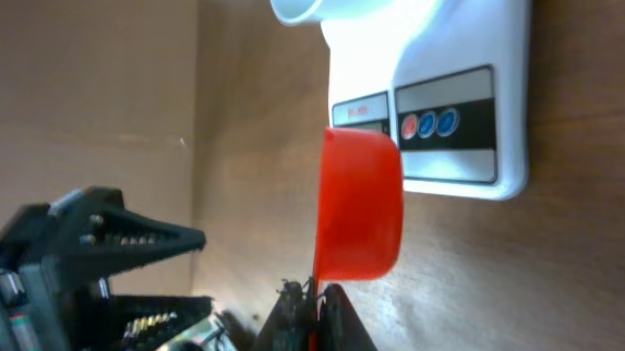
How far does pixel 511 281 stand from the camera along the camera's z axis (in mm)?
170

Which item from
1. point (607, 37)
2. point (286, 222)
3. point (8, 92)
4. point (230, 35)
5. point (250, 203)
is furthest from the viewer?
point (8, 92)

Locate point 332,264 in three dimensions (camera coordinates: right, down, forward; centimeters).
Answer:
(0.5, 2.4, 9.7)

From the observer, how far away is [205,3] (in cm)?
88.0

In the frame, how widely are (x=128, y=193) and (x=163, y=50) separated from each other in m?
0.38

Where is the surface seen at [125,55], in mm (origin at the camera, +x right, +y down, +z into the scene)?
(-464, -301, 882)

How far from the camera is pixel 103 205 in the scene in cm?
22.2

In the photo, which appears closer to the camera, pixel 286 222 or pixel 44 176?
pixel 286 222

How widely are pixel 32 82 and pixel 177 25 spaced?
357 mm

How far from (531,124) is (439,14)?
0.07 metres

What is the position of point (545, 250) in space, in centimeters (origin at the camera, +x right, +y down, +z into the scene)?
(10.5, 3.4, 15.6)

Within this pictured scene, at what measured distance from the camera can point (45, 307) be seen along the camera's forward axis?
0.18 m

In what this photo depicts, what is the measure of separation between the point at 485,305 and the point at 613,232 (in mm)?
72

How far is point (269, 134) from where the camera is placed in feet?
1.52

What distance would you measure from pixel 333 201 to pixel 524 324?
0.434ft

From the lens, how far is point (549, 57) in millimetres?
156

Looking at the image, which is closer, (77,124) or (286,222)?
(286,222)

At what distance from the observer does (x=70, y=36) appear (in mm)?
833

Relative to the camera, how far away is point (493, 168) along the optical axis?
162 millimetres

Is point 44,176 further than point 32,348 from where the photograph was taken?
Yes

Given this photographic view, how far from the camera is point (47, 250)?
17.8 centimetres

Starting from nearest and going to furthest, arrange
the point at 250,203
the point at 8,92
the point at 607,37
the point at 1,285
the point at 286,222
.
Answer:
the point at 607,37 → the point at 1,285 → the point at 286,222 → the point at 250,203 → the point at 8,92

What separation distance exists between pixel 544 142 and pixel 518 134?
0.01m
